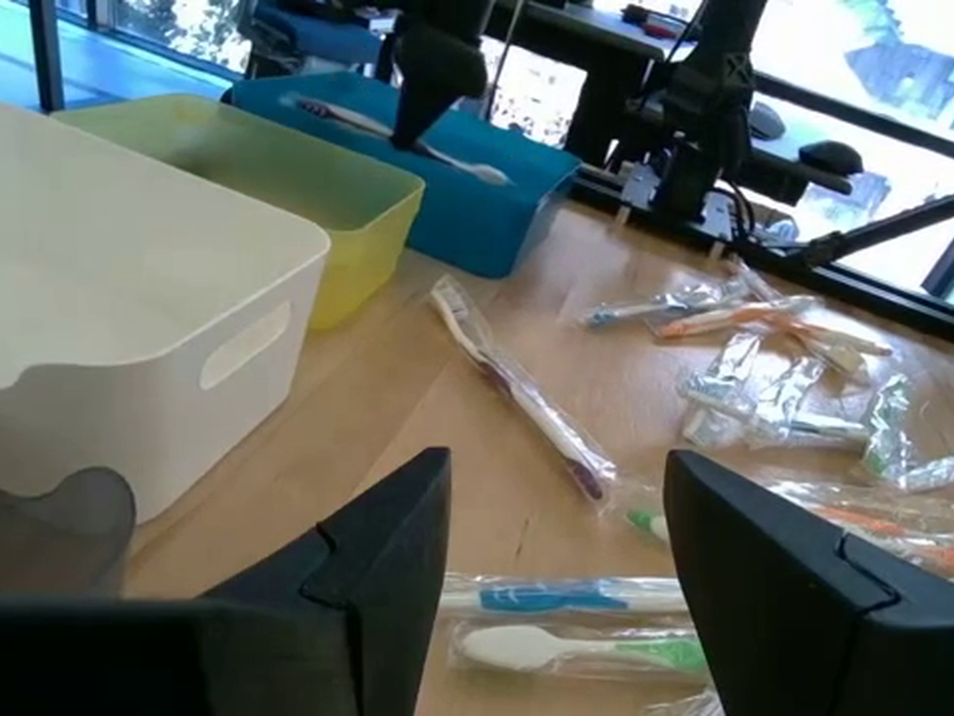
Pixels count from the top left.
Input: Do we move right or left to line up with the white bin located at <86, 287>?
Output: I'm going with left.
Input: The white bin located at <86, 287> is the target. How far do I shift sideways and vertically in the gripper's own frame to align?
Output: You'd move 22.7 cm left and 2.1 cm down.
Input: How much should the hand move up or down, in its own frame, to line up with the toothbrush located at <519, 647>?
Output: Move the gripper 11.2 cm down.
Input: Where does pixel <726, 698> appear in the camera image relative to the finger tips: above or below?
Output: Pixel <726, 698> appears below the finger tips in the camera image.
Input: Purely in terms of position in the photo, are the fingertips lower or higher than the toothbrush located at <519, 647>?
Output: In the photo, the fingertips appear higher than the toothbrush located at <519, 647>.
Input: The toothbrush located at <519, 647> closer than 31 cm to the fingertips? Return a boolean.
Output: true
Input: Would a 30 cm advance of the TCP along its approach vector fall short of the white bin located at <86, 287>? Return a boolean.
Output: false
